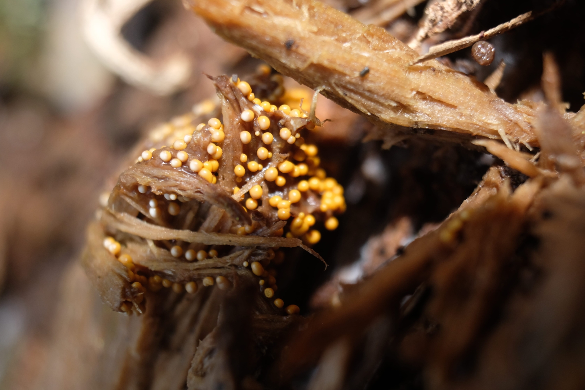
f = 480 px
Before the grasp: does the cluster of yellow spheres near <255, 191> fit within a 3.7 cm grip aperture? (yes/no)
Yes.
